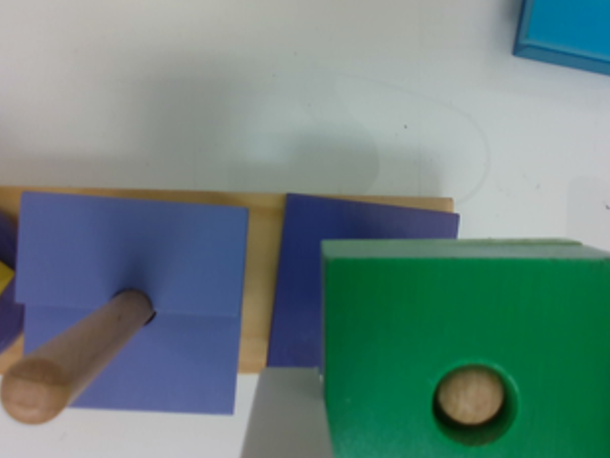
<question>In this image, which is closer: the spot at (202,115) or the spot at (186,372)?</question>
<answer>The spot at (186,372)</answer>
<question>I want to know how far the spot at (257,158) is from the camera. (in cm)</question>
<answer>About 30.3 centimetres</answer>
<question>How far is the spot at (305,214) from me, looking through this camera, in cm?</question>
<answer>About 27.2 centimetres</answer>
<question>Where along the depth axis is the spot at (194,109), counting from the camera, in cm?</question>
<answer>About 30.0 centimetres</answer>
<question>If I drew a straight line from the spot at (257,158) to the spot at (186,372), how long would it be, in cm?</question>
<answer>About 12.0 centimetres</answer>
<question>What's the distance between the spot at (202,115) and the spot at (305,214), in cm?</question>
<answer>About 7.7 centimetres</answer>
<question>Measure how far the spot at (417,222) and the spot at (194,109) are from each other. (in cm)</question>
<answer>About 12.2 centimetres</answer>
<question>Work out how far the spot at (342,202) is from the camera's viewpoint. (in cm)</question>
<answer>About 27.2 centimetres</answer>
